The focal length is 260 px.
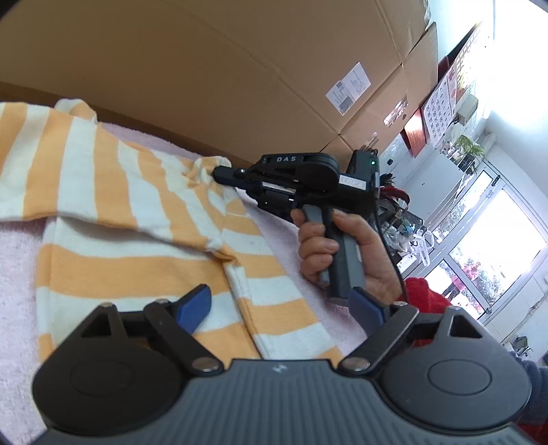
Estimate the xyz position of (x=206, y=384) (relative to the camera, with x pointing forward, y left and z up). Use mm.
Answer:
(52, 18, -38)

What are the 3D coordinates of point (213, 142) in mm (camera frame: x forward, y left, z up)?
(345, 98, 123)

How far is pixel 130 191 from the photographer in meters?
0.15

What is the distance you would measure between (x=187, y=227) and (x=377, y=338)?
0.14 metres

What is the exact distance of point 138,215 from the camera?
14.2cm

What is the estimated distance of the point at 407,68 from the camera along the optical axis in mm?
428

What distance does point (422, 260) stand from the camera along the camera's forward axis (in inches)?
39.13

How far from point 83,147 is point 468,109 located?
4.545 ft

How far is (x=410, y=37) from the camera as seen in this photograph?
0.35m

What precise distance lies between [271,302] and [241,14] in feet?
0.96

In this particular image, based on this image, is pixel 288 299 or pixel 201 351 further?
pixel 288 299

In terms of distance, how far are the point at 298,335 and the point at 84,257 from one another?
14.7 cm

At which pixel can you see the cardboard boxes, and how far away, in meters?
(206,68), 0.245 meters

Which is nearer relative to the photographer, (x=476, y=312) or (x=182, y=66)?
(x=182, y=66)

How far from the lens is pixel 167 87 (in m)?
0.24

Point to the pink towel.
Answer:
(17, 274)

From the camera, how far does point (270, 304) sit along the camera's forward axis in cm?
18.0

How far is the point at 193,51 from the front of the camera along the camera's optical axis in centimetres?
21.8

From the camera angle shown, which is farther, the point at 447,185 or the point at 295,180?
the point at 447,185

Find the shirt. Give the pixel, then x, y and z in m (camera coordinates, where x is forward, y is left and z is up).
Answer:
(137, 212), at (0.144, 0.091, 0.010)
